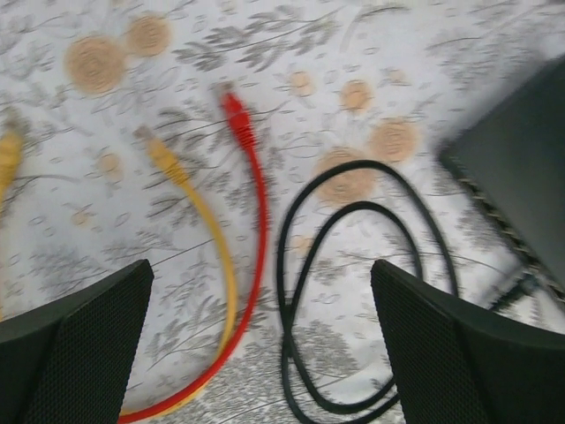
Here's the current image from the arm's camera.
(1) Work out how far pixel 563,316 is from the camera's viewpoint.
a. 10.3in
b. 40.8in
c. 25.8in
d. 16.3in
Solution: a.
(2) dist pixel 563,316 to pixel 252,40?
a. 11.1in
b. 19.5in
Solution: a.
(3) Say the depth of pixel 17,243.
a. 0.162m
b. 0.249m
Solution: b.
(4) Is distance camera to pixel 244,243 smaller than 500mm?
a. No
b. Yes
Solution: b.
